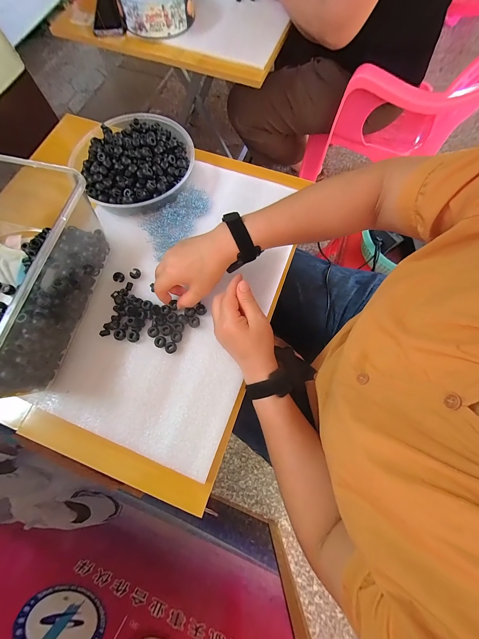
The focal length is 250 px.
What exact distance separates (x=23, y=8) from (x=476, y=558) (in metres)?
2.375

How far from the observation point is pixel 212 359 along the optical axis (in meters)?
0.391

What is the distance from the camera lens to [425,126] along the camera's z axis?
73.6cm

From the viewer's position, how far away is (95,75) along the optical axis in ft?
4.061

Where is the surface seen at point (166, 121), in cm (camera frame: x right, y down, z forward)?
(-14.0, -38.3, 48.7)

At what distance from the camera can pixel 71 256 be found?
1.328ft

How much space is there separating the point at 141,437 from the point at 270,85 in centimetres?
89.9

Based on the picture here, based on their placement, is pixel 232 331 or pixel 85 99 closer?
pixel 232 331

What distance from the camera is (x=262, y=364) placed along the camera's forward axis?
13.29 inches

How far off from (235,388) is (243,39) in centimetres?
90.9

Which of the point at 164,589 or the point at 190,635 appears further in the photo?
the point at 164,589

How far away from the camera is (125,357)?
391mm

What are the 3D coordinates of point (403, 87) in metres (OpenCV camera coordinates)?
(0.373, -0.526, 0.570)

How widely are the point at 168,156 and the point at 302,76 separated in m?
0.525

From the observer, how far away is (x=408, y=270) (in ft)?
0.943

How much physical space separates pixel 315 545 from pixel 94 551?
328 millimetres

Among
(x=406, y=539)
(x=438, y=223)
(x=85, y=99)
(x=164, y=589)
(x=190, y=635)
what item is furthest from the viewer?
(x=85, y=99)

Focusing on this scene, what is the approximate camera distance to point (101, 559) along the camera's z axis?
0.366 metres

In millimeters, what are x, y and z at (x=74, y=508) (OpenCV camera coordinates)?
(-295, 338, 449)

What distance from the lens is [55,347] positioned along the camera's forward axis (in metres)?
0.355

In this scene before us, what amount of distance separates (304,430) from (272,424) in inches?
1.74

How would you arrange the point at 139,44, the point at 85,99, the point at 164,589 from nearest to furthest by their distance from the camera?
1. the point at 164,589
2. the point at 139,44
3. the point at 85,99

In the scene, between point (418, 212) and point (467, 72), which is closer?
point (418, 212)
